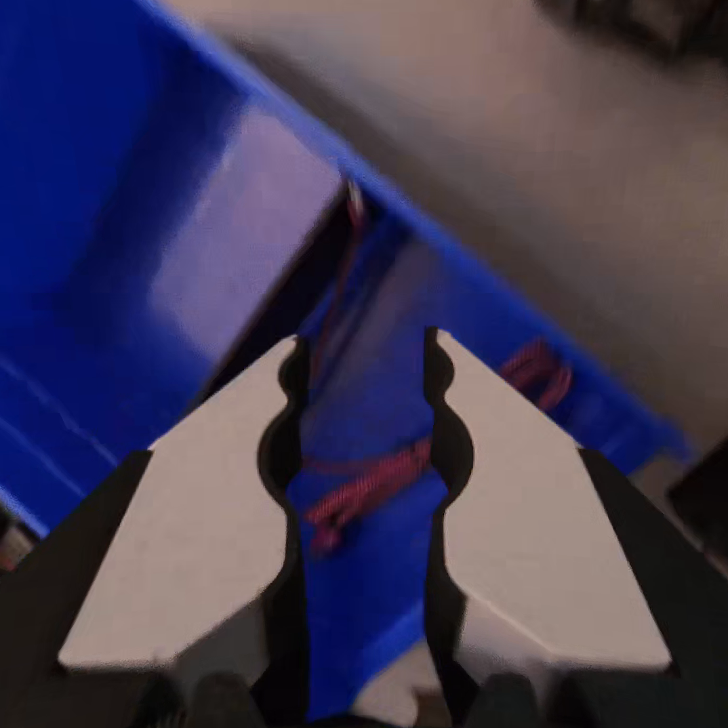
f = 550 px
### In terms of depth, which comes first from the camera: point x=257, y=636 or point x=480, y=139?
A) point x=480, y=139 B) point x=257, y=636
B

### From this vantage point, how far off is point x=286, y=16?
A) 37.2 cm B) 25.8 cm C) 17.9 cm
B

### how far away is point x=651, y=132 from the camera in this shot
A) 13.5 cm B) 22.3 cm
B

